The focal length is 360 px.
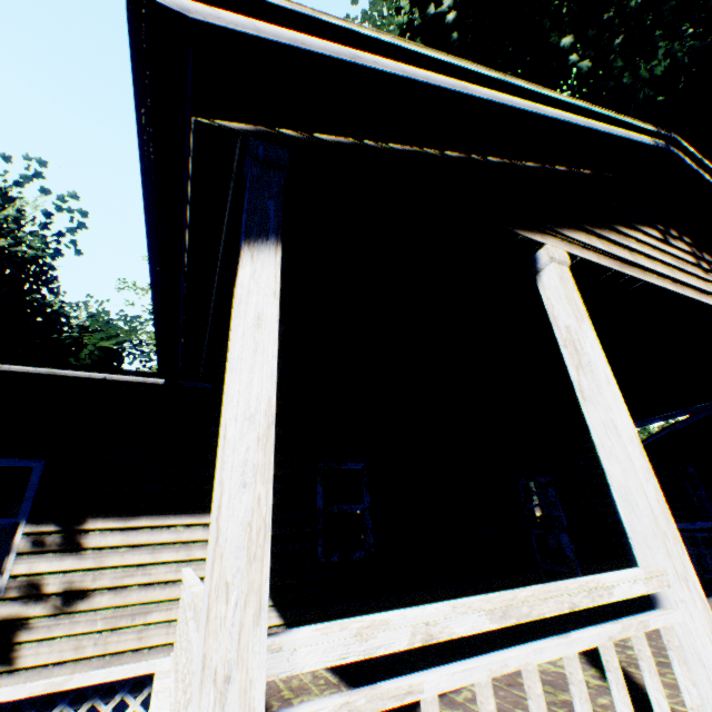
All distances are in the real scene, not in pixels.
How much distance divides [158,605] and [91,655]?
0.78m

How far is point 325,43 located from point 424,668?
5.52m

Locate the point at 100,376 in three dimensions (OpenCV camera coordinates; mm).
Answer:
(-3300, 266, 4602)

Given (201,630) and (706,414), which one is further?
(706,414)

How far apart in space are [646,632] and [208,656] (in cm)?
596

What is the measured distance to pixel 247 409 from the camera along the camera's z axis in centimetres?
142

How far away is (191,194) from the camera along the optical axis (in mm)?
2410

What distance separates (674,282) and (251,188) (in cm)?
469

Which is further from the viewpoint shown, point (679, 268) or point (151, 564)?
point (151, 564)

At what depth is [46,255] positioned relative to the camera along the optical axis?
30.2m

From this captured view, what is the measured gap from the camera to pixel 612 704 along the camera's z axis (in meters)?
2.86

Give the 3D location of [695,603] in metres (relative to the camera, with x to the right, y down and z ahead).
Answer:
(1.90, 1.39, 2.00)

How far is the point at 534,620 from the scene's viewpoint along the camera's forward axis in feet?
17.7

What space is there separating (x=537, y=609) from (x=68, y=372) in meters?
5.37

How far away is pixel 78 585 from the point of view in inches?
180

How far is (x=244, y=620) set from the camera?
1129 mm

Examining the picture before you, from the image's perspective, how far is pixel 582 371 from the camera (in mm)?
2674

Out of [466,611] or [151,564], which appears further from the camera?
[151,564]

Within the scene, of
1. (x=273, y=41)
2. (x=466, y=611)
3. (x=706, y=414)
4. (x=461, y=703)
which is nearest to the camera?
(x=466, y=611)

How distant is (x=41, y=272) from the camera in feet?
99.3

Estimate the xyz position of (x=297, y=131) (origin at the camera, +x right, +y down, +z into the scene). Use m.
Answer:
(-0.38, -1.46, 2.32)

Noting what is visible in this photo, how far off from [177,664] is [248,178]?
463cm

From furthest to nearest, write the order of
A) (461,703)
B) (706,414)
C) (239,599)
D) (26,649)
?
(706,414), (26,649), (461,703), (239,599)
